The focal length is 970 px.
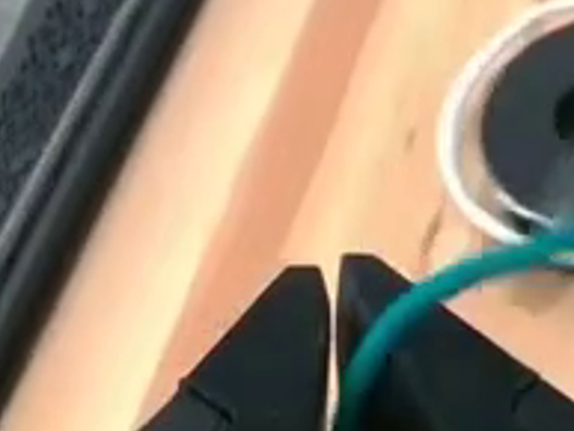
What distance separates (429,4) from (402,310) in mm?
275

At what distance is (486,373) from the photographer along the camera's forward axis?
0.08 metres

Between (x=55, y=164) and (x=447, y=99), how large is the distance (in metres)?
0.14

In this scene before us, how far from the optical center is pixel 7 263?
0.34 metres

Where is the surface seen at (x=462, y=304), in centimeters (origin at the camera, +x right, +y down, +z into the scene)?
(5.0, 2.5, 28.2)

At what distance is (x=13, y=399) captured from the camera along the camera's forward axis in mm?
329

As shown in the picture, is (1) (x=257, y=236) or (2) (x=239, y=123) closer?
(1) (x=257, y=236)

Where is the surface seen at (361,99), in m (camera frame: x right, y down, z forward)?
(0.026, -0.041, 0.336)

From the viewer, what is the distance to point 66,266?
34.8 centimetres

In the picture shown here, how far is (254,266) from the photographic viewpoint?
319 millimetres

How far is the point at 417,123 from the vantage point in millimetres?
321

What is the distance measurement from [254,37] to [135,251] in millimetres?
98

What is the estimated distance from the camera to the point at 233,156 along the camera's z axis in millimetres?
347

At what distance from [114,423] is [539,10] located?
19.3 centimetres

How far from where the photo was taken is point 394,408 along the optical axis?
0.261ft

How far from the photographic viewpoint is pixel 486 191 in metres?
0.29

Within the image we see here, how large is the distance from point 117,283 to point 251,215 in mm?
53

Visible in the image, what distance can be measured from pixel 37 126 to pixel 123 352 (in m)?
0.40

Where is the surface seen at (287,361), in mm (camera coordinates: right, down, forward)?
(0, 11, 78)
